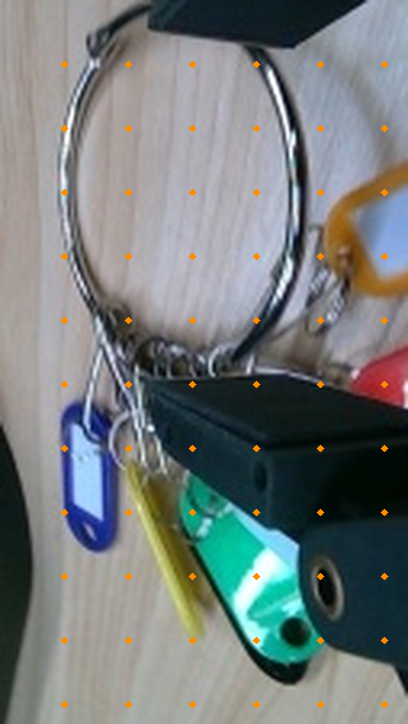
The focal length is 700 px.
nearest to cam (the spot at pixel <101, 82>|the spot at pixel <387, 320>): spot at pixel <387, 320>
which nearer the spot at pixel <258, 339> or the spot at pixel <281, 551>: spot at pixel <258, 339>
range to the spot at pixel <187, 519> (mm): 171
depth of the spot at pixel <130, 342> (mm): 175
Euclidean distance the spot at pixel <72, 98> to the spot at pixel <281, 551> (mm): 122
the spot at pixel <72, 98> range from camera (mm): 174
